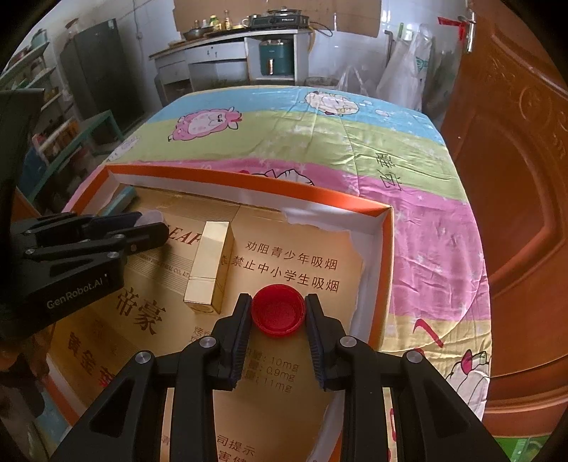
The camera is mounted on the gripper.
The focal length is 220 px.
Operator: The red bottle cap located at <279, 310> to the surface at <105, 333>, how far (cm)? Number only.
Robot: 13.6
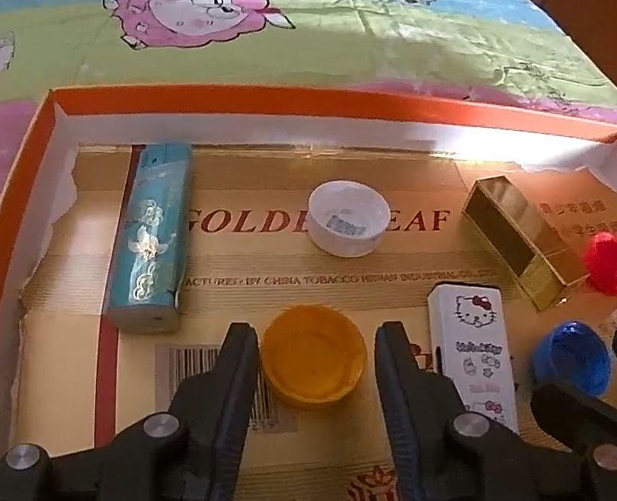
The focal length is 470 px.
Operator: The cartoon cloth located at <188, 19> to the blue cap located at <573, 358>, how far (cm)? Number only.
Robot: 29.0
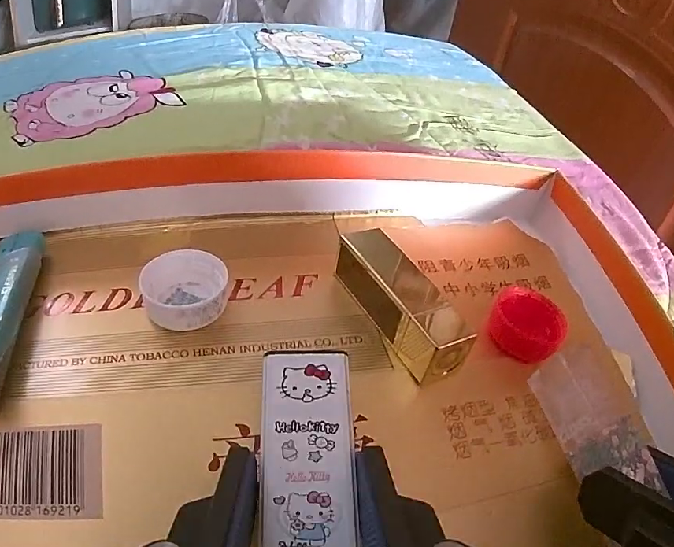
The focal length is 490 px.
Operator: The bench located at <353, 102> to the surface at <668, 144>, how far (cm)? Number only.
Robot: 43.4
